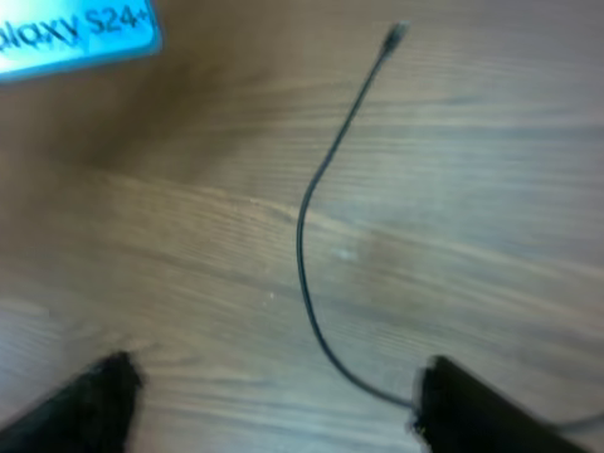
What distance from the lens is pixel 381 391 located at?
0.359 m

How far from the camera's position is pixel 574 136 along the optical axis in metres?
0.328

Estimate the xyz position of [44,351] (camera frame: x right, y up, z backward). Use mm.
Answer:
(-286, -139, -440)

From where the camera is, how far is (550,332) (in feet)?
1.084

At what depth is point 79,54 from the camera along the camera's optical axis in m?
0.148

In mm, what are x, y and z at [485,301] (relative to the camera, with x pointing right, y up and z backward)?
(151, -62, -341)

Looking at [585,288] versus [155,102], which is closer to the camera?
[585,288]

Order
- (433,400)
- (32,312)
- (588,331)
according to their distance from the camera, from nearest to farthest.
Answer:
(433,400), (588,331), (32,312)

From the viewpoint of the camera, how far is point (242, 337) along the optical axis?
1.275ft

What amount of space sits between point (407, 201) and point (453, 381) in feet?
0.941

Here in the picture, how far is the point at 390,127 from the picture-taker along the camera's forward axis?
360mm

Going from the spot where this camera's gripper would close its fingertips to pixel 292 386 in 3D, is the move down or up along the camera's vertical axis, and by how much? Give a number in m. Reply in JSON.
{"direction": "down", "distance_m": 0.114}

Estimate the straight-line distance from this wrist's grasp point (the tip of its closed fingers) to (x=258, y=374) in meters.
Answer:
0.311

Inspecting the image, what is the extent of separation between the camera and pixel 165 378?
40.7cm

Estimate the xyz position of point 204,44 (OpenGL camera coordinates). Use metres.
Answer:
(-0.097, 0.181, -0.401)

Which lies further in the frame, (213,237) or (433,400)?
(213,237)

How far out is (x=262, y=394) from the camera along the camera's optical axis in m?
0.384

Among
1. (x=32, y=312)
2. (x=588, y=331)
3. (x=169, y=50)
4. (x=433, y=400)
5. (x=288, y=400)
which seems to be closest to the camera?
(x=433, y=400)

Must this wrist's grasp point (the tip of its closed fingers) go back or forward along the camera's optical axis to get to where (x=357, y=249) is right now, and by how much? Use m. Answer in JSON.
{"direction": "forward", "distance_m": 0.270}

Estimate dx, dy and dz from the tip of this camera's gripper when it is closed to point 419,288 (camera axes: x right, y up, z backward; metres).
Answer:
(0.104, -0.019, -0.258)

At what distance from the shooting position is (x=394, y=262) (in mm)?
358

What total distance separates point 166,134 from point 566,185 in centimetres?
36.2

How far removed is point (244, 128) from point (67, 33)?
248mm

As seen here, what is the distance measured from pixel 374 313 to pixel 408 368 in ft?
0.176

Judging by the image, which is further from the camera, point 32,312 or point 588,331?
point 32,312

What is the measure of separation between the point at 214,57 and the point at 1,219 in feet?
1.019

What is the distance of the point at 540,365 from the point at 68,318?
45.7 cm
